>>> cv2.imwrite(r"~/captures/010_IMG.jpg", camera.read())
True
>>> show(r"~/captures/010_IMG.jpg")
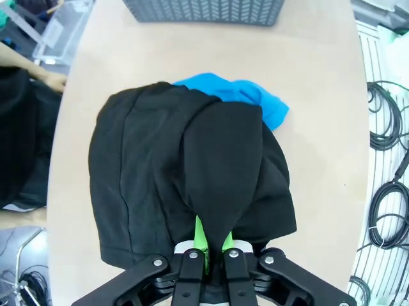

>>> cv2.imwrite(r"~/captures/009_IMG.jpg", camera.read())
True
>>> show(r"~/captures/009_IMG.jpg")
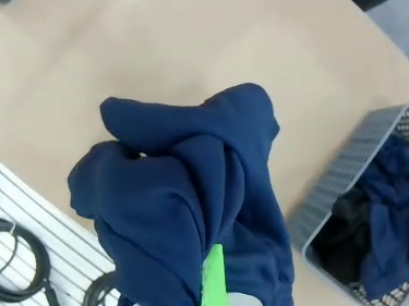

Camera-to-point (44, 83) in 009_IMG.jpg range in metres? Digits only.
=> 0.593
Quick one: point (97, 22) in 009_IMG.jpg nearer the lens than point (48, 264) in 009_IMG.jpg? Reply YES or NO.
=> YES
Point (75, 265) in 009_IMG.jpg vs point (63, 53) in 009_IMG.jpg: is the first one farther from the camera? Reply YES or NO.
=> YES
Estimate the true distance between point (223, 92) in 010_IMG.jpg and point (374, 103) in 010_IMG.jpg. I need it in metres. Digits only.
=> 0.450
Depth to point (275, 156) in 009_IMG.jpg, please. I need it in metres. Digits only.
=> 0.646
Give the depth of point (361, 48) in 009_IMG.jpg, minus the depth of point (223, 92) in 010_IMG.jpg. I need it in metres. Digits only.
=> 0.341
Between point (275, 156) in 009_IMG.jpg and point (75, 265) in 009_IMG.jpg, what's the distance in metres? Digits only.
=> 0.450
